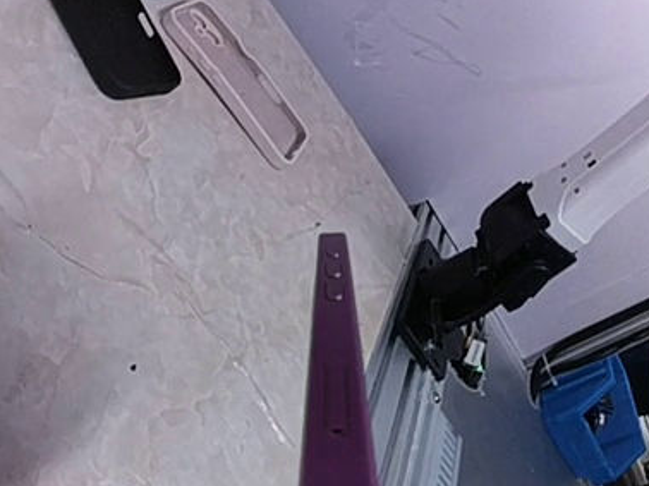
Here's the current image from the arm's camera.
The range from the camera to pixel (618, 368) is 86.8 centimeters.
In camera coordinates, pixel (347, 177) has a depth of 57.7 centimeters.
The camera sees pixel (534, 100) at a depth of 69.5 centimeters.
